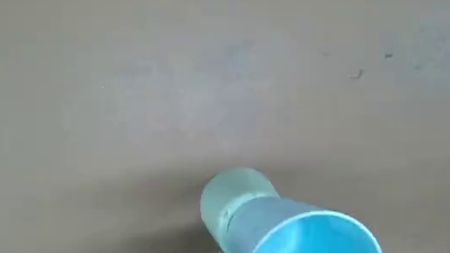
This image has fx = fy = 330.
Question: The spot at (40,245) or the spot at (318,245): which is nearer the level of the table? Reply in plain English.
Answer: It's the spot at (40,245).

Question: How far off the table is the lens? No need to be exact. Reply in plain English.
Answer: The camera is at 0.31 m.

